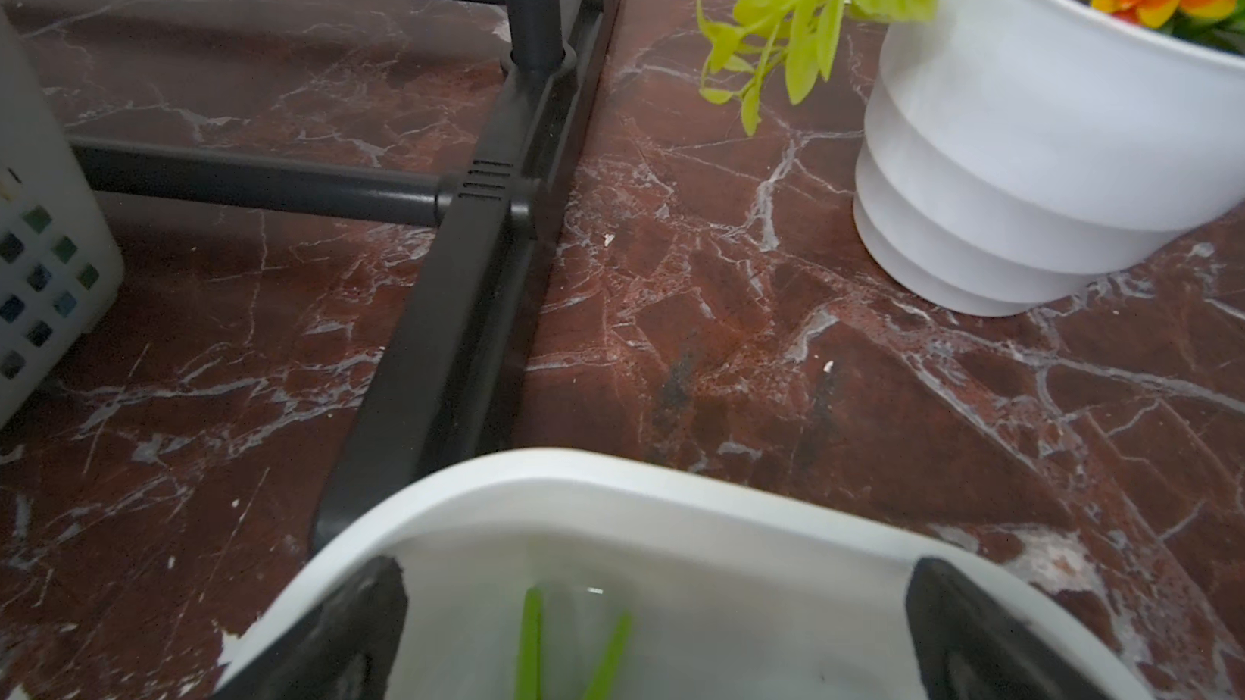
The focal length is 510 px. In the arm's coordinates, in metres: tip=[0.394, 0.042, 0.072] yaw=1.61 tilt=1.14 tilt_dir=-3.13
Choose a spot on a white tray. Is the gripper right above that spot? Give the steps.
White tray: at (650, 485)
Going straight down, the gripper lands at: (643, 624)
Offset right in the picture: about -0.001 m
Offset up in the picture: about 0.015 m
Picture right, in the arm's axes = (cos(yaw), sin(yaw)) = (cos(1.61), sin(1.61)) = (-0.039, 0.999)
Picture up, in the arm's axes = (-sin(yaw), cos(yaw)) = (-0.999, -0.039)
Move = offset right * picture right + offset up * picture up = -0.001 * (-0.039, 0.999) + 0.015 * (-0.999, -0.039) = (-0.015, -0.002) m
New position = tip + move = (0.394, 0.042) + (-0.015, -0.002) = (0.379, 0.040) m
Length of the move = sqrt((-0.015)^2 + (-0.002)^2) = 0.015 m
Lined up (within 0.02 m)? 0.015 < 0.02, so yes
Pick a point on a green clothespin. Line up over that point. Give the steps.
Green clothespin: at (528, 673)
Going straight down, the gripper lands at: (643, 624)
Offset right in the picture: about -0.027 m
Offset up in the picture: about -0.011 m
Picture right, in the arm's axes = (cos(yaw), sin(yaw)) = (cos(1.61), sin(1.61)) = (-0.039, 0.999)
Picture up, in the arm's axes = (-sin(yaw), cos(yaw)) = (-0.999, -0.039)
Move = offset right * picture right + offset up * picture up = -0.027 * (-0.039, 0.999) + (-0.011) * (-0.999, -0.039) = (0.012, -0.027) m
New position = tip + move = (0.394, 0.042) + (0.012, -0.027) = (0.406, 0.015) m
Length of the move = sqrt(0.012^2 + (-0.027)^2) = 0.030 m
Lined up before the move (within 0.02 m)? 0.030 >= 0.02, so no
